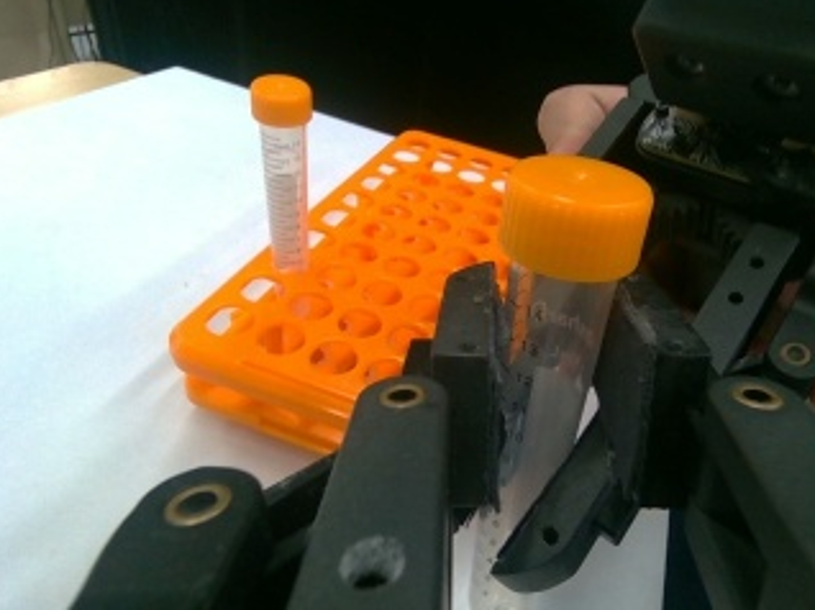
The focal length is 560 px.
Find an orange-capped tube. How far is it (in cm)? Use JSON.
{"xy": [280, 93], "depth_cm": 19.5}
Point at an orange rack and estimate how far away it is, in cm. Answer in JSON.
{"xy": [280, 347], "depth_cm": 22.4}
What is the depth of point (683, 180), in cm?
13.1
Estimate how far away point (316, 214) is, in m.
0.29
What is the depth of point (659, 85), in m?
0.12
